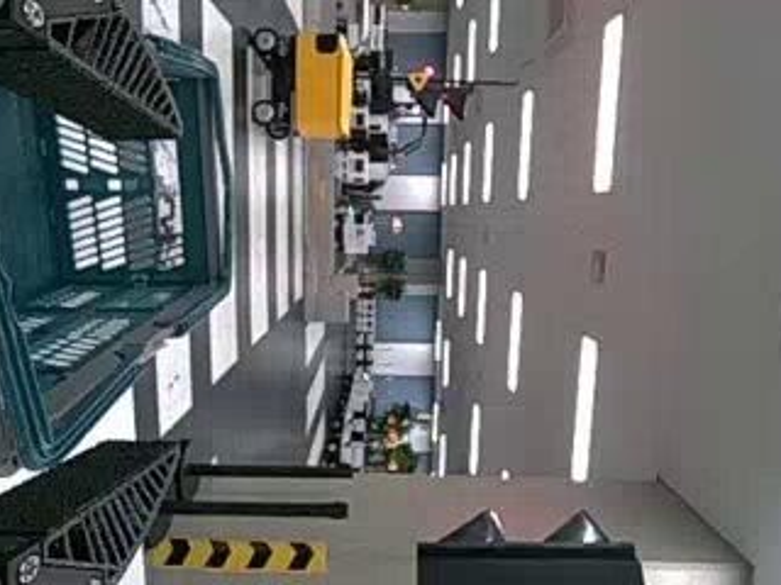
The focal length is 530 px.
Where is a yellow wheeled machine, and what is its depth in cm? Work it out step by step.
Position in the image: (308, 59)
Opposite edges: (302, 35), (302, 135)
Size in the image = 135 - 35 = 100 px
Real size: about 71.1 cm
Distance from the camera = focal length * real size / size in the image = 530 * 71.1 / 100 = 376.8 cm
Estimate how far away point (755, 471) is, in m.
2.327
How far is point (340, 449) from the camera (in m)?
9.260
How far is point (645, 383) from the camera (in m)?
3.319
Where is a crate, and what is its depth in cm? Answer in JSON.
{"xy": [81, 223], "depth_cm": 46.9}
